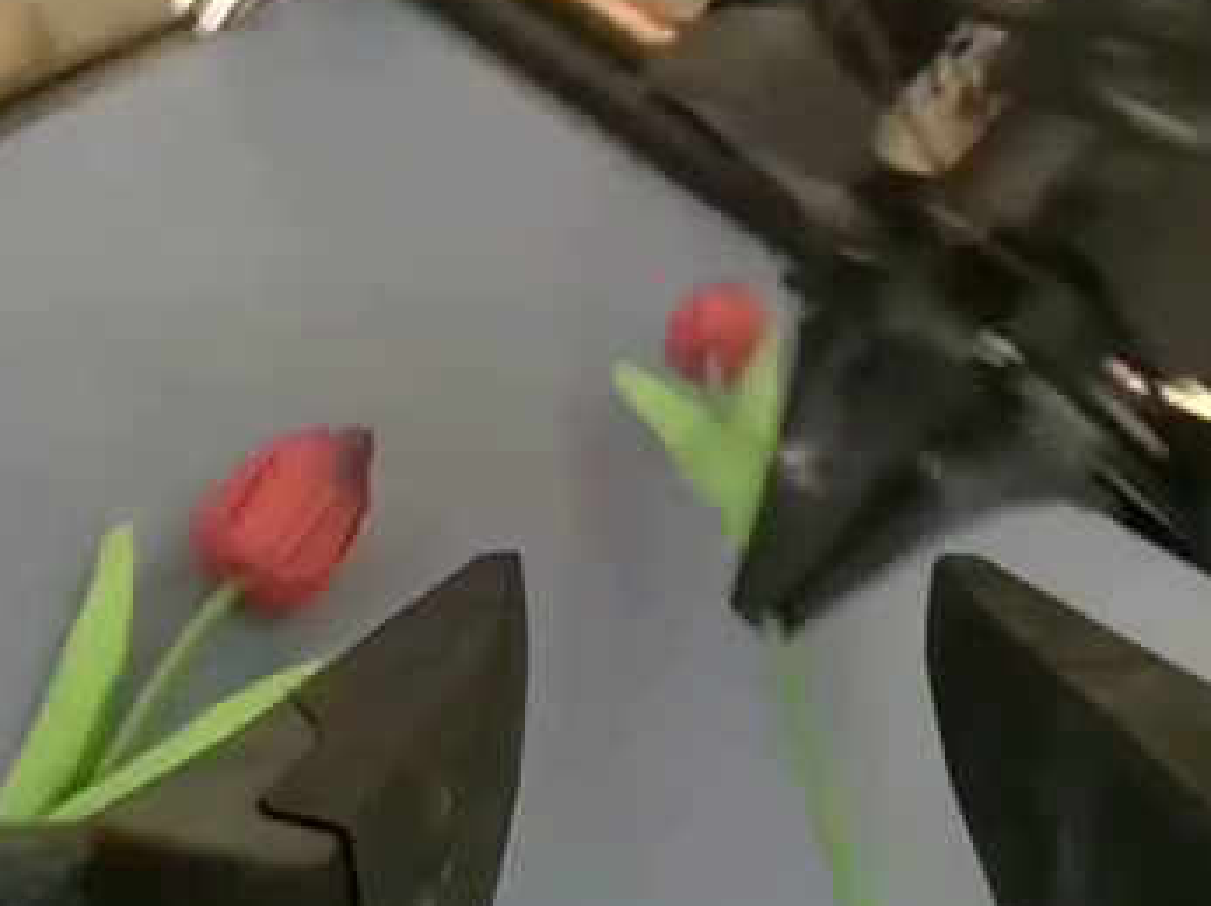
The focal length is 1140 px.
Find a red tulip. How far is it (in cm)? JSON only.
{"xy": [278, 519], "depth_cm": 25.5}
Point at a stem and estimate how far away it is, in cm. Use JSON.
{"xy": [215, 606], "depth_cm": 26.5}
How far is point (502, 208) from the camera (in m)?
0.444
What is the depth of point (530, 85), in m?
0.522
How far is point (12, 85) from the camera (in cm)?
35.4
